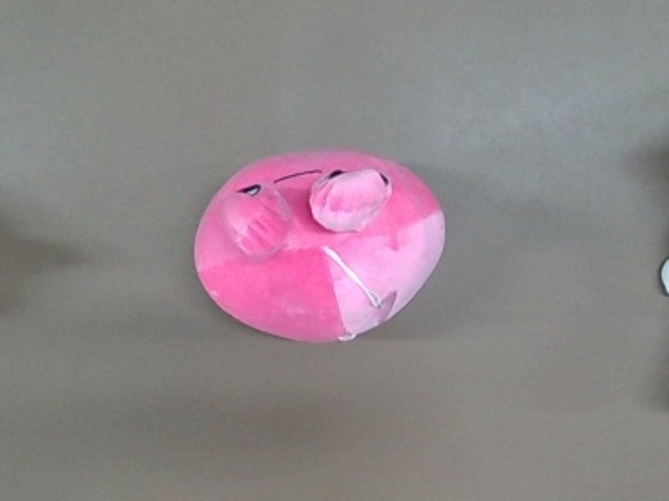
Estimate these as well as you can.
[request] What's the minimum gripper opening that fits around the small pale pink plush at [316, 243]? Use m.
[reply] 0.182 m
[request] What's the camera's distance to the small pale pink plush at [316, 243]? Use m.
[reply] 0.472 m
